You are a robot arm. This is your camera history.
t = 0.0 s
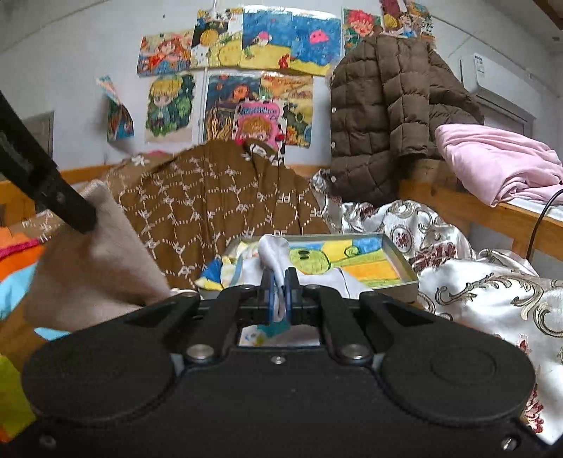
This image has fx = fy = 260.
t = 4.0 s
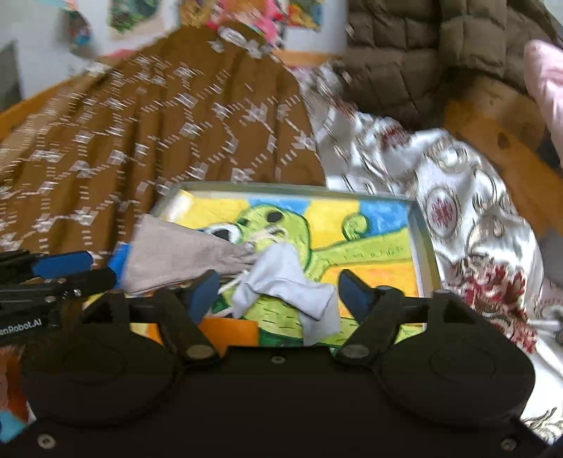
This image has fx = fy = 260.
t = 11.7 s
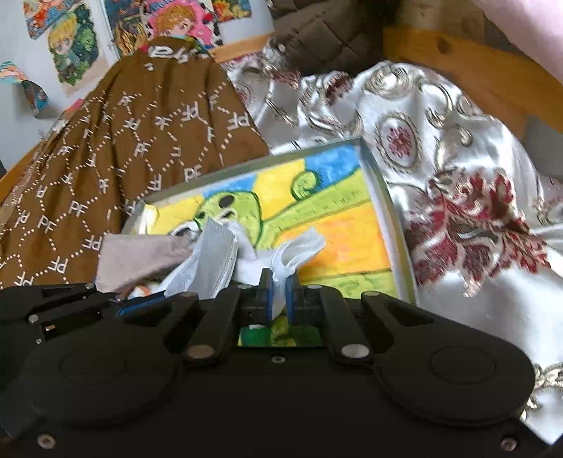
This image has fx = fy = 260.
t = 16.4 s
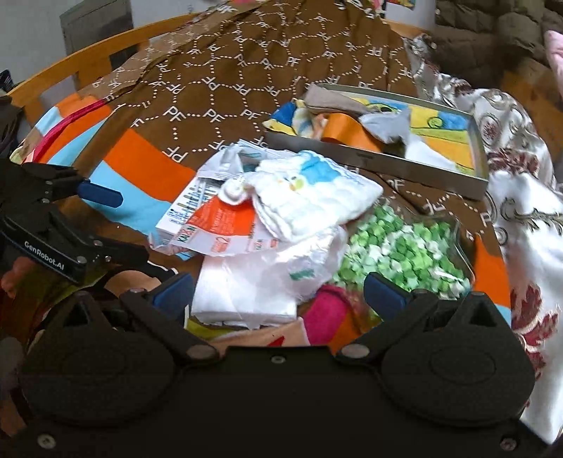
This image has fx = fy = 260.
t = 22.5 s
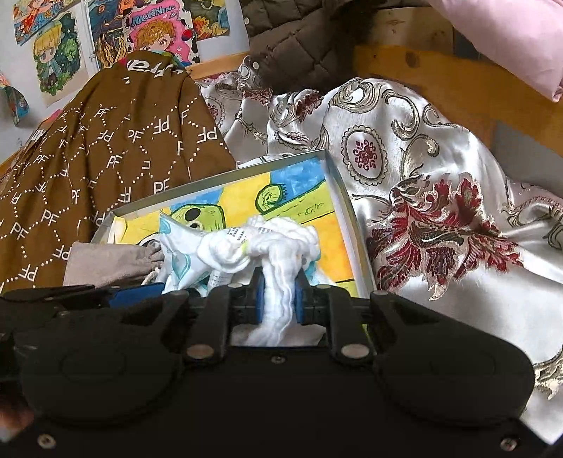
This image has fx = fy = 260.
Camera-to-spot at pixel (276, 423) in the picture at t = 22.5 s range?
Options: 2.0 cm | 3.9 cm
3.9 cm
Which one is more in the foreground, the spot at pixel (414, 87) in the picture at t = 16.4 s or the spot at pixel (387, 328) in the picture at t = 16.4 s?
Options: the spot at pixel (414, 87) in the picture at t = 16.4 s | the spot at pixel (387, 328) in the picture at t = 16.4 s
the spot at pixel (387, 328) in the picture at t = 16.4 s
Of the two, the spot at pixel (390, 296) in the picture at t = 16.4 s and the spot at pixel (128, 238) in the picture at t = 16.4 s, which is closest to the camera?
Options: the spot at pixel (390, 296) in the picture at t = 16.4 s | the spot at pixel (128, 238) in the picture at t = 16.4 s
the spot at pixel (390, 296) in the picture at t = 16.4 s
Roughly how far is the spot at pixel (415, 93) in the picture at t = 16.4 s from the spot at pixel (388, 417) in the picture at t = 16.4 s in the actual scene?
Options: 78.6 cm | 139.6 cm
78.6 cm
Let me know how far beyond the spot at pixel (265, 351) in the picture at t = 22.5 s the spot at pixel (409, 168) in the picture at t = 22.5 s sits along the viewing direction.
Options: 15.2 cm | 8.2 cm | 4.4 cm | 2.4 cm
15.2 cm
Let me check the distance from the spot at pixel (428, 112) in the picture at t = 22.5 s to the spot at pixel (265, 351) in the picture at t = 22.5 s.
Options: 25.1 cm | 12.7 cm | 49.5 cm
25.1 cm
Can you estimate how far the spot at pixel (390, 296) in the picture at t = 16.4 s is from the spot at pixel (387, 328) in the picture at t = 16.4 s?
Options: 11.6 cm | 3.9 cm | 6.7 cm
3.9 cm
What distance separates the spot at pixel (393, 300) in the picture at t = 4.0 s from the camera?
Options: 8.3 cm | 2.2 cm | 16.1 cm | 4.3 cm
8.3 cm
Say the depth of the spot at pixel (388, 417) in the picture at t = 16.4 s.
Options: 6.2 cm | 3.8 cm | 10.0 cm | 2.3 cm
3.8 cm
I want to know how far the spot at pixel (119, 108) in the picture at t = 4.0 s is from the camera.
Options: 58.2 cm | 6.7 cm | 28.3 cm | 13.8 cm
28.3 cm
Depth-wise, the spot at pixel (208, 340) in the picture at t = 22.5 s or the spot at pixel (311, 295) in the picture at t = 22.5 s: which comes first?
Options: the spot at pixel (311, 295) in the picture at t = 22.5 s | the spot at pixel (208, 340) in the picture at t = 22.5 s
the spot at pixel (208, 340) in the picture at t = 22.5 s
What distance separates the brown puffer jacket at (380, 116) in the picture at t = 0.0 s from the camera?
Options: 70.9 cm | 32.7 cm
70.9 cm
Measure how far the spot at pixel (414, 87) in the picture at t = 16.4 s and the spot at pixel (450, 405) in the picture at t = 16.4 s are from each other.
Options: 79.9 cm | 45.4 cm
79.9 cm
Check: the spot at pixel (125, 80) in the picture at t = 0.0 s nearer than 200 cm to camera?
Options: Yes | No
Yes
